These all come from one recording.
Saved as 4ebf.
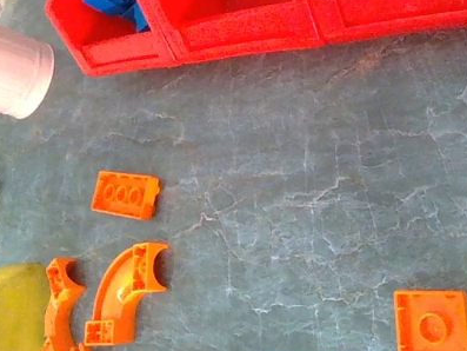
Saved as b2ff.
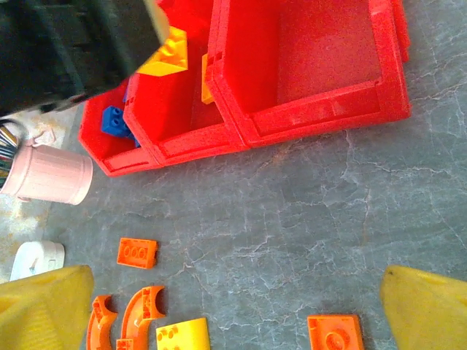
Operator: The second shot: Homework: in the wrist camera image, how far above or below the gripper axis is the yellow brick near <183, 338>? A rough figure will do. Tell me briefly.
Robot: 0.17 m down relative to the gripper axis.
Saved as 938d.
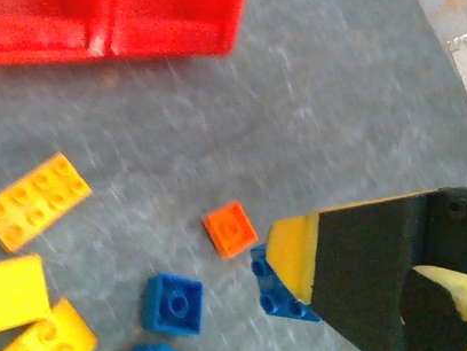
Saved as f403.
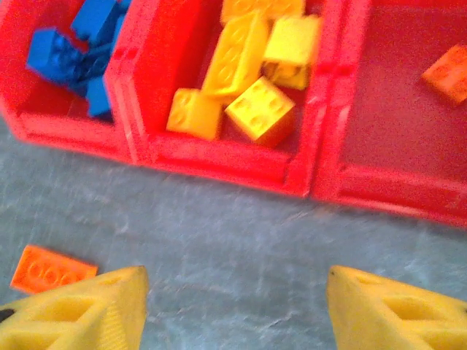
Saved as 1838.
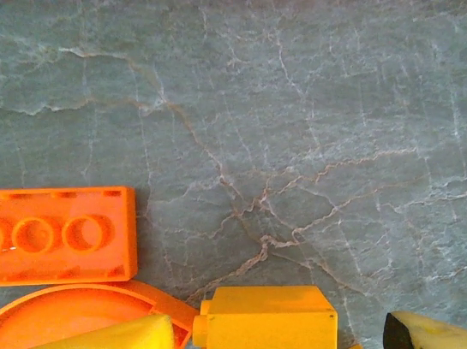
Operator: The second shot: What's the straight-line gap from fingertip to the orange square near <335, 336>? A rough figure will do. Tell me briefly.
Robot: I'd put it at 0.13 m.
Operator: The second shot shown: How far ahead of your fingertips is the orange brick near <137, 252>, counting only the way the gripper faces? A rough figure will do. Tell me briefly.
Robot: Looks like 0.19 m.
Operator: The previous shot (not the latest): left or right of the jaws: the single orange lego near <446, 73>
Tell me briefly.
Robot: The answer is right.
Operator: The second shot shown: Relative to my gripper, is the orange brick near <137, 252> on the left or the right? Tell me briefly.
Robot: Going by the photo, left.
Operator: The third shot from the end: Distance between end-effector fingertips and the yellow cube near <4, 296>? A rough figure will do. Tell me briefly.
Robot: Roughly 0.16 m.
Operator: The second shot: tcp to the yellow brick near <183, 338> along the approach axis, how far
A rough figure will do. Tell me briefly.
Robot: Approx. 0.09 m.
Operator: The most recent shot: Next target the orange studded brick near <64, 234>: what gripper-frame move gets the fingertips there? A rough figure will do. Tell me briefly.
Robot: About 0.07 m left, 0.02 m up and 0.03 m forward.
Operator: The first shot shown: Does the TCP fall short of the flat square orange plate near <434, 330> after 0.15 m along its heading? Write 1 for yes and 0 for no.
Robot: 0
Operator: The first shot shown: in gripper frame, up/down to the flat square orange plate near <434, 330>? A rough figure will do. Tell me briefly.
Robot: Around 0.11 m down, I think.
